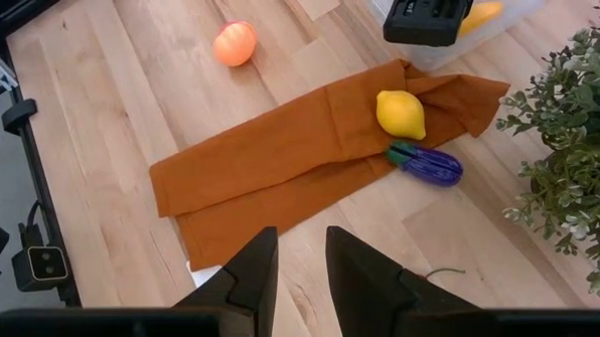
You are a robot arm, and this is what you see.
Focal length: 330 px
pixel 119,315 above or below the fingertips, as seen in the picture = below
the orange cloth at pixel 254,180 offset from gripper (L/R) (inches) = left: 1.4
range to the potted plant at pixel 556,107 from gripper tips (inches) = 8.4
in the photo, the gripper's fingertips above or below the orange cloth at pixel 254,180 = below
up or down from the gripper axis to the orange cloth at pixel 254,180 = down
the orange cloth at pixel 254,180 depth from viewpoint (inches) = 14.9
